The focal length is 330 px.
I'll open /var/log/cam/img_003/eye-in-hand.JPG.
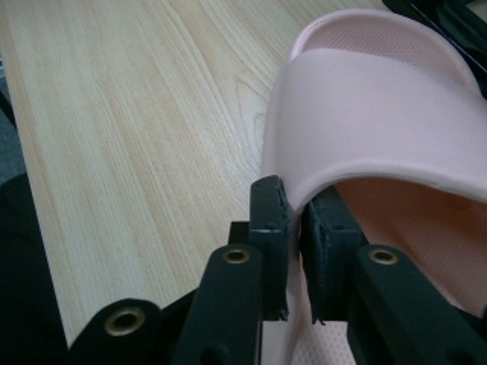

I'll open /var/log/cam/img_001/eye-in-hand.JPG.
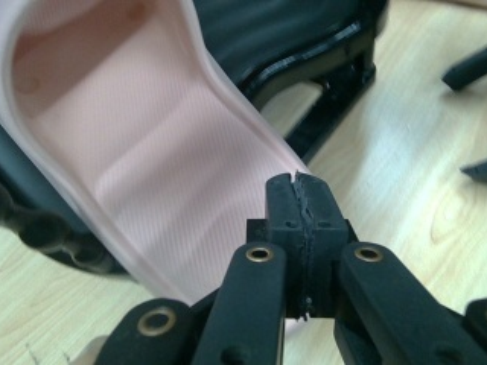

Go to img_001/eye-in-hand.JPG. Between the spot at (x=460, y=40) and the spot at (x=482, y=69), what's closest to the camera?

the spot at (x=482, y=69)

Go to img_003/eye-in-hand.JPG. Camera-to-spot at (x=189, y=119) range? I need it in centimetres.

19.2 cm

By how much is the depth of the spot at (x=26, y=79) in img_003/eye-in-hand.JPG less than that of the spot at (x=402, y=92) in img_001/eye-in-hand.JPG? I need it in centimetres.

7.6 cm

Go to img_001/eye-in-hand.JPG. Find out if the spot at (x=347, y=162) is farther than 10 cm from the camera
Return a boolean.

true

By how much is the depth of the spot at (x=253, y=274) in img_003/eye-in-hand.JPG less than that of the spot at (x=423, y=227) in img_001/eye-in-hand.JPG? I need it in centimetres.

17.7 cm

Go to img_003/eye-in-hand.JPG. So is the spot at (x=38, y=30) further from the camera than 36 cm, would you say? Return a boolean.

false

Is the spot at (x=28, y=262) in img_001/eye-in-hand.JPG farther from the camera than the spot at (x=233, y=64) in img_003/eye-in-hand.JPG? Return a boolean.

true

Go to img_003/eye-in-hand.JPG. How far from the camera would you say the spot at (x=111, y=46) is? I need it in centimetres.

22.4 cm

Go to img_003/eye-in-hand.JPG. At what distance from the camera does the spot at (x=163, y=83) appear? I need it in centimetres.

20.5 cm

